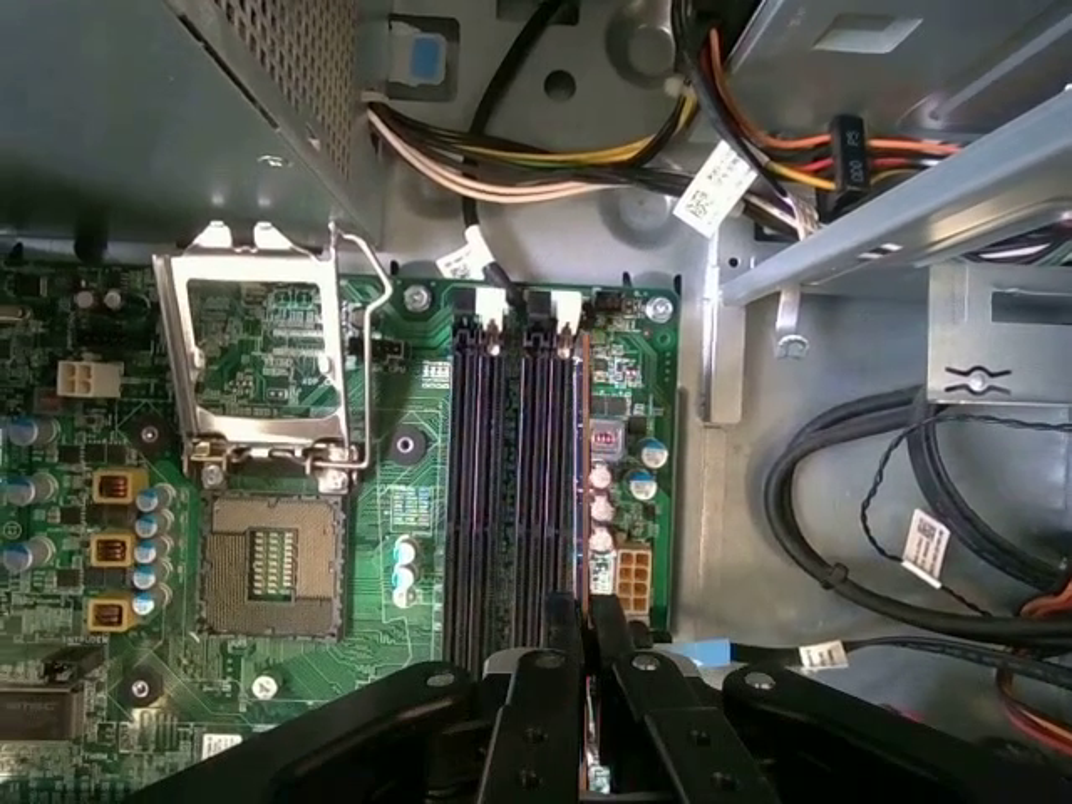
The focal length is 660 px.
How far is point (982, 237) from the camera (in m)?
0.131
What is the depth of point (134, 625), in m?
0.192
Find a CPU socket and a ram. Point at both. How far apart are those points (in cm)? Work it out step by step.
CPU socket: at (270, 572), depth ≈ 19.3 cm
Ram: at (585, 486), depth ≈ 19.0 cm
Difference across the image ≈ 9.5 cm
Depth difference = 19.3 - 19.0 = 0.3 cm
Straight-line distance = √(difference across the image² + depth difference²) = √(9.5² + 0.3²) = 9.5 cm
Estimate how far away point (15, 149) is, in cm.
12.7
